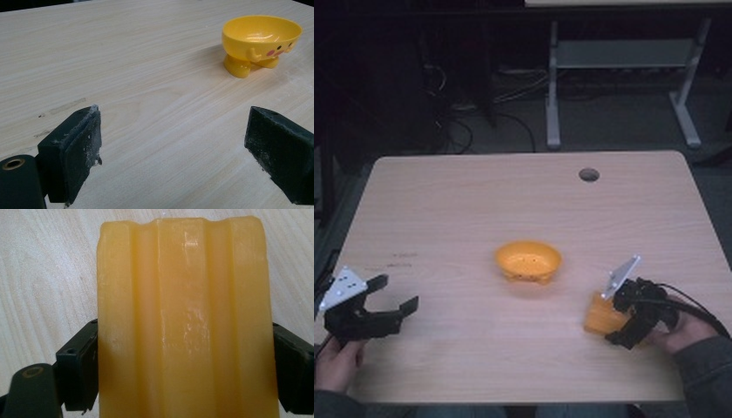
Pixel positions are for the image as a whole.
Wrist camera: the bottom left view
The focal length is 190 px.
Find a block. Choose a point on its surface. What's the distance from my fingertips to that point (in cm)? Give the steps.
Where the fingertips would meet: at (176, 324), depth ≈ 11.2 cm
Block: at (187, 322), depth ≈ 7.5 cm
Forward = object depth - fingertip depth = 7.5 - 11.2 = -3.7 cm
Right of the fingertips ≈ 0.1 cm
Down from the fingertips ≈ -0.3 cm
Total distance = √(forward² + right² + down²) = √((-3.7)² + 0.1² + (-0.3)²) = 3.7 cm
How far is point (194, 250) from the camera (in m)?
0.080
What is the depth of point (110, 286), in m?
0.078
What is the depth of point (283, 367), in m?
0.068
